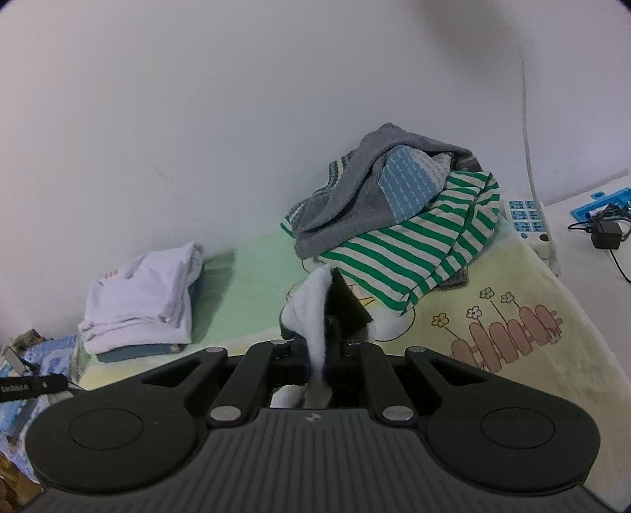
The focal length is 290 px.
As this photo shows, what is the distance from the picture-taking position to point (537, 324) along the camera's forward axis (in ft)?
0.72

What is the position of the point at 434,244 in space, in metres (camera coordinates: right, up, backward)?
(0.132, 0.016, -0.314)

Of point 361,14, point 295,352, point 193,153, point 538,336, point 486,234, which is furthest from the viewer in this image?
point 193,153

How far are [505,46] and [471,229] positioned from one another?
408 mm

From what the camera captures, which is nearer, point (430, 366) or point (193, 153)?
point (430, 366)

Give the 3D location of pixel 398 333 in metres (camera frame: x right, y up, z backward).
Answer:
(0.083, -0.078, -0.287)

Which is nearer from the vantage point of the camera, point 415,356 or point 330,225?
point 415,356

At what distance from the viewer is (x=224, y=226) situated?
1.765 feet

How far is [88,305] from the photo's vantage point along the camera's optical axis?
1.355 ft

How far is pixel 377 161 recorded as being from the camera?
0.33 metres

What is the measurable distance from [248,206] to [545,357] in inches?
19.71

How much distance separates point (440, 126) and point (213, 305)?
49.6 cm

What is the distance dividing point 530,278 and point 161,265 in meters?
0.52

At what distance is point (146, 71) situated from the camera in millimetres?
359

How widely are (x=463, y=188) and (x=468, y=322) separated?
0.17 m

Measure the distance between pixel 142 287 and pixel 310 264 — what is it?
0.27 meters

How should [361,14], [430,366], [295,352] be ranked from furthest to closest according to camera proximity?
[361,14], [295,352], [430,366]

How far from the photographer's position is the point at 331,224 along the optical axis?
0.38m

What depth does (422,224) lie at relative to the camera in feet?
1.07

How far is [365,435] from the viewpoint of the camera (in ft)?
0.16

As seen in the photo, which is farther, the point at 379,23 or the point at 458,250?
the point at 379,23

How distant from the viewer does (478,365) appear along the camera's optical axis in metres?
0.22

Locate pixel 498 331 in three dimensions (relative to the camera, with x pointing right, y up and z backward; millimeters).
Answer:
(174, -71, -236)
